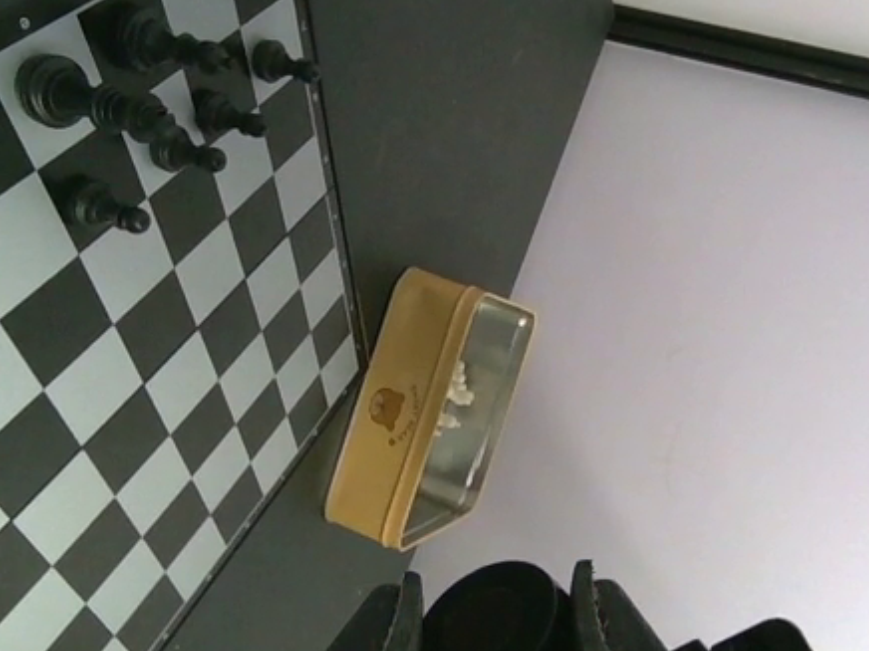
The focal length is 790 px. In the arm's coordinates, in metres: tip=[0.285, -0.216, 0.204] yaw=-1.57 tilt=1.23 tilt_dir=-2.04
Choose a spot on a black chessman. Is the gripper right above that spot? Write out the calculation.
Black chessman: at (56, 92)
Spot straight below the gripper: (482, 612)
Offset right in the image ~ 0.091 m (as if seen from straight overhead; perspective puts the point's pixel left of the landing spot)
Offset up in the image ~ -0.020 m (as if seen from straight overhead; perspective puts the point's pixel above the landing spot)
Image right, in the arm's axes = (cos(yaw), sin(yaw)) = (cos(-1.57), sin(-1.57)) = (0.001, -1.000)
Image up, in the arm's axes = (-sin(yaw), cos(yaw)) = (1.000, 0.001)
Move = offset right * image right + offset up * image up = 0.091 * (0.001, -1.000) + (-0.020) * (1.000, 0.001) = (-0.020, -0.091) m
Goal = tip + move = (0.285, -0.216) + (-0.020, -0.091) = (0.265, -0.307) m
Distance to move = sqrt((-0.020)**2 + (-0.091)**2) = 0.093 m
Lined up (within 0.02 m)? 0.093 >= 0.02, so no
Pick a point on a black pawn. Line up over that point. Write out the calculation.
Black pawn: at (220, 114)
Spot straight below the gripper: (482, 612)
Offset right in the image ~ 0.145 m (as if seen from straight overhead; perspective puts the point's pixel left of the landing spot)
Offset up in the image ~ -0.062 m (as if seen from straight overhead; perspective puts the point's pixel above the landing spot)
Image right, in the arm's axes = (cos(yaw), sin(yaw)) = (cos(-1.57), sin(-1.57)) = (0.001, -1.000)
Image up, in the arm's axes = (-sin(yaw), cos(yaw)) = (1.000, 0.001)
Move = offset right * image right + offset up * image up = 0.145 * (0.001, -1.000) + (-0.062) * (1.000, 0.001) = (-0.062, -0.145) m
Goal = tip + move = (0.285, -0.216) + (-0.062, -0.145) = (0.223, -0.361) m
Distance to move = sqrt((-0.062)**2 + (-0.145)**2) = 0.158 m
Already lined up (within 0.02 m)? 0.158 >= 0.02, so no
